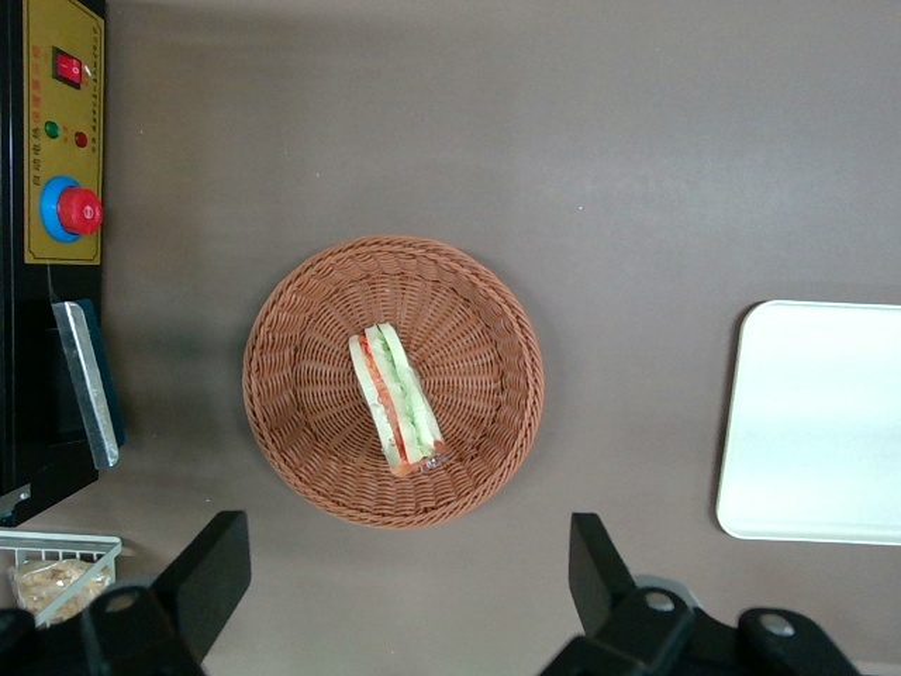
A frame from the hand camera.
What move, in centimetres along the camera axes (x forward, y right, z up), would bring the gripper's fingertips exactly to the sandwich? (33.3, -4.3, 0.5)
